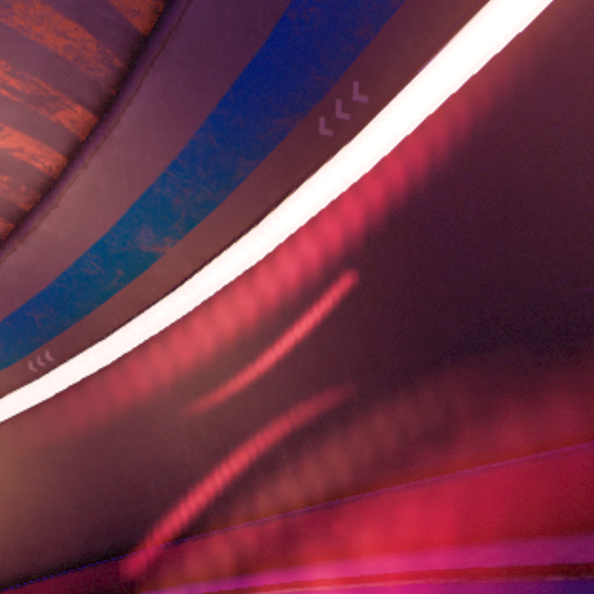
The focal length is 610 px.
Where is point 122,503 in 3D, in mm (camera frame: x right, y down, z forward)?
(-5990, 7113, 19525)

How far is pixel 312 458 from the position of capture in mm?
14740

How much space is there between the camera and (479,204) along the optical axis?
1123 centimetres

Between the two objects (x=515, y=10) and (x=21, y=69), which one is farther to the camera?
(x=21, y=69)

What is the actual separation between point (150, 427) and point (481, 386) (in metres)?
11.4

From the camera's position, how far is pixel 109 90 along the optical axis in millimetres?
14264

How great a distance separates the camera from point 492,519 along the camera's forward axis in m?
10.6

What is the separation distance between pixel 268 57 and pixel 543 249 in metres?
6.60

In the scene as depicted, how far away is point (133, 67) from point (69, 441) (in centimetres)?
1338

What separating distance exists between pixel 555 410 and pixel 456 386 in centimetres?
198

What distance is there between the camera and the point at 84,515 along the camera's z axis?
2050cm

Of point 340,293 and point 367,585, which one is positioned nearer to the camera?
point 367,585

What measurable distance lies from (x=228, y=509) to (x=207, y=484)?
1.03m

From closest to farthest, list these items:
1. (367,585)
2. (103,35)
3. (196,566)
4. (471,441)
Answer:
(367,585) < (471,441) < (103,35) < (196,566)

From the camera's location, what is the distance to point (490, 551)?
9734 mm

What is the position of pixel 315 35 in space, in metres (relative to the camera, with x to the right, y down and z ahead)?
(0.30, -4.76, 12.53)

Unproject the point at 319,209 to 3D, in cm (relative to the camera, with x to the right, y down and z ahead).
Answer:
(48, -189, 1483)

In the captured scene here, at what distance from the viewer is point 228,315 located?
16.7 metres

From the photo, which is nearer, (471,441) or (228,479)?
(471,441)

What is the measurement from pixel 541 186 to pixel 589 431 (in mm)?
3958

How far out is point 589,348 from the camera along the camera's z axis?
9.78 m

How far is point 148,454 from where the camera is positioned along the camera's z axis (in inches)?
745

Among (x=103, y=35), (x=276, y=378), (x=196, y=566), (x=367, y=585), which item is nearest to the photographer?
(x=367, y=585)
